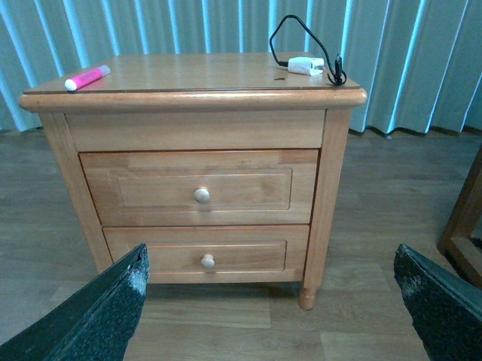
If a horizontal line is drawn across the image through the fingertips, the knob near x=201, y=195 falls above it.
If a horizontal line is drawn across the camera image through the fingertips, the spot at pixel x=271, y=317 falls below it.
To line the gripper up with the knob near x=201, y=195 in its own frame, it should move 7cm left and 18cm down.
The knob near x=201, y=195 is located 38cm from the end effector's fingertips.
